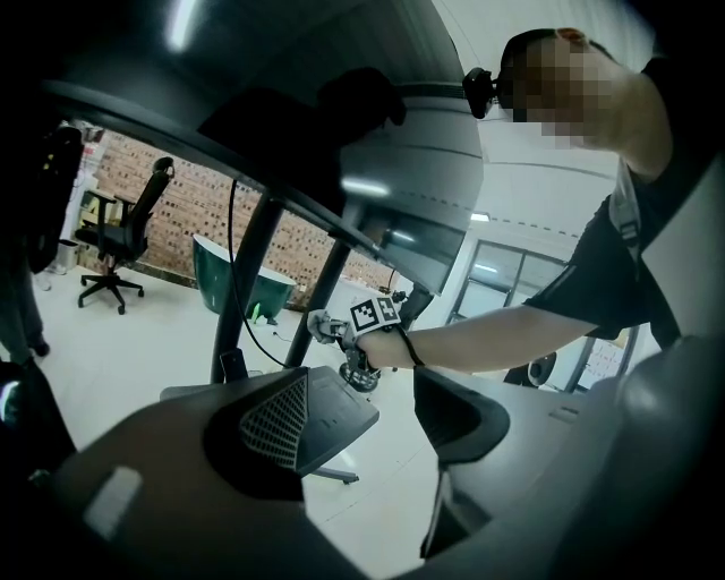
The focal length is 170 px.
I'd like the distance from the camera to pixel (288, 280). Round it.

Approximately 2.1 meters

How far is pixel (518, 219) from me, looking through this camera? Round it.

Approximately 2.2 meters

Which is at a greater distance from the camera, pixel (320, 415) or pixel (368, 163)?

Pixel (320, 415)

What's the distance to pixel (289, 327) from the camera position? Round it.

Approximately 2.0 meters

